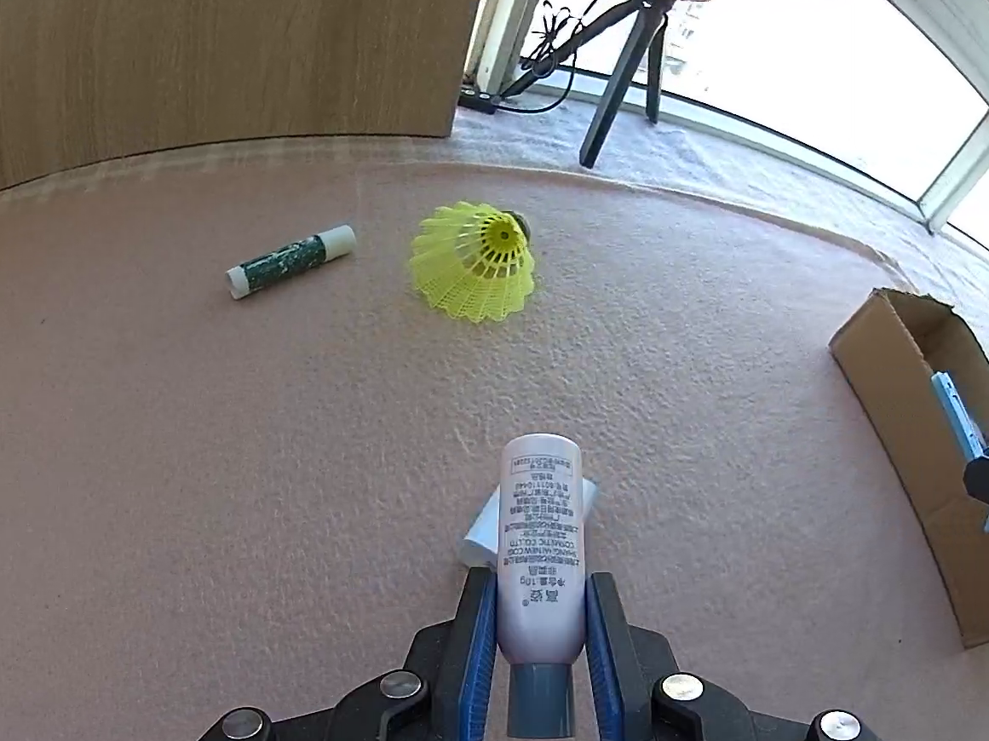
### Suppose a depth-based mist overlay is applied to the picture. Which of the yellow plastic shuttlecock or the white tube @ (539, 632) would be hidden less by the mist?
the white tube

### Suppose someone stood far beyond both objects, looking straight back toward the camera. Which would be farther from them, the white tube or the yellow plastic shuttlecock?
the white tube

